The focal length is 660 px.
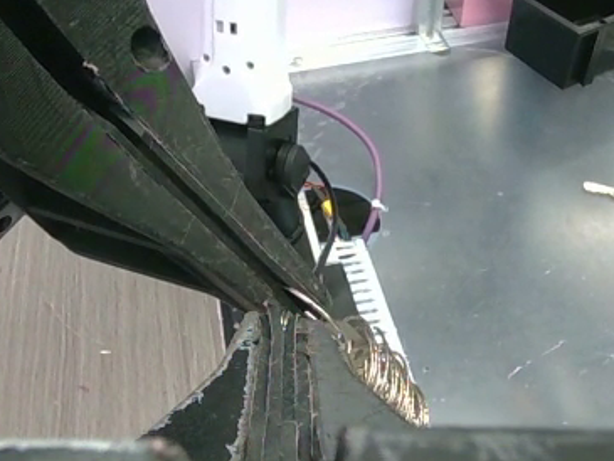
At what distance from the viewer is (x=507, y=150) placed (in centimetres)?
67.6

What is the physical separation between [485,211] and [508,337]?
141 millimetres

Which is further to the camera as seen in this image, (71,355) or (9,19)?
(71,355)

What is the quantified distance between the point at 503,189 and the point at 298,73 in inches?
11.46

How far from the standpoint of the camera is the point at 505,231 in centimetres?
60.1

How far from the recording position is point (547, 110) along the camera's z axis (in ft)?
2.356

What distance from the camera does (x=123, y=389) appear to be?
0.506 meters

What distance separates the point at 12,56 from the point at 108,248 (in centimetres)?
7.2

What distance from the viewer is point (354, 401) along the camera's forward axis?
9.2 centimetres

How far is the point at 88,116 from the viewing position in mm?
137

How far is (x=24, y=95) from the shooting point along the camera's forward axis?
0.417 feet

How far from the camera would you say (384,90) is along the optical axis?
29.91 inches

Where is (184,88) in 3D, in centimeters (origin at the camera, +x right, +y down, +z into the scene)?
(-2.8, -3.2, 14.9)

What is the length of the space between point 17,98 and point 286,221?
1.418ft

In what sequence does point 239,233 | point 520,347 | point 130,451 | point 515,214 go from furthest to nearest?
point 515,214, point 520,347, point 239,233, point 130,451

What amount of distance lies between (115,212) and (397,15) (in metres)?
0.752

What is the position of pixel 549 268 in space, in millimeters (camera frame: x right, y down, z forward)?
(208, 33, 568)

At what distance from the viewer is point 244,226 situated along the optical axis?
0.159m

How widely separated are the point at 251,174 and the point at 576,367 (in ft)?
0.938

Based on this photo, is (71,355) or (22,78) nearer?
(22,78)

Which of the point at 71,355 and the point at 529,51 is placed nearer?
the point at 71,355

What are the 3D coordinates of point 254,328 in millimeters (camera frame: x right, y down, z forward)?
(-10, 19, 127)

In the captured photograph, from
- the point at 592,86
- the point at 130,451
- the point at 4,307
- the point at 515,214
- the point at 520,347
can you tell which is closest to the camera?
the point at 130,451
